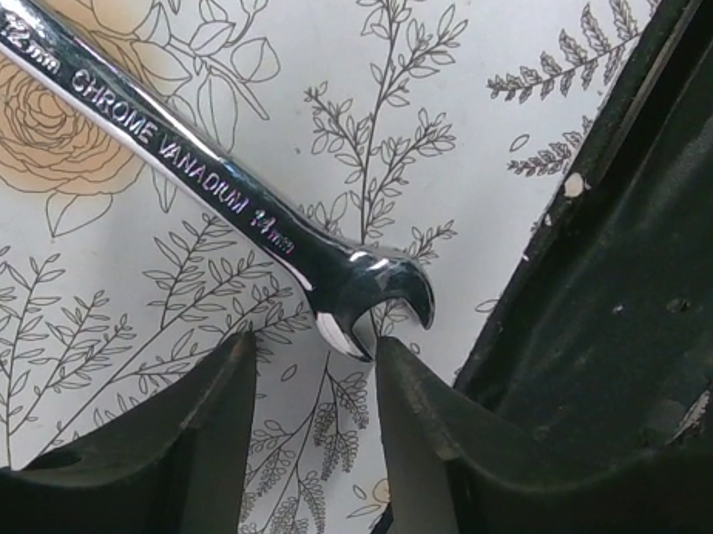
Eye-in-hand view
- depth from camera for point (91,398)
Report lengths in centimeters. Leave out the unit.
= 14.7
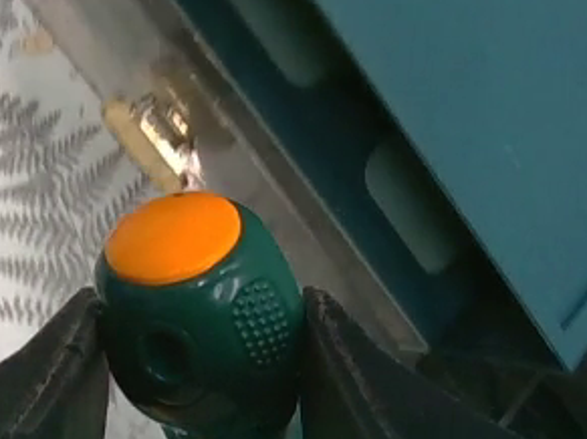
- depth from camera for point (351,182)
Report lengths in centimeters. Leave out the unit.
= 35.4
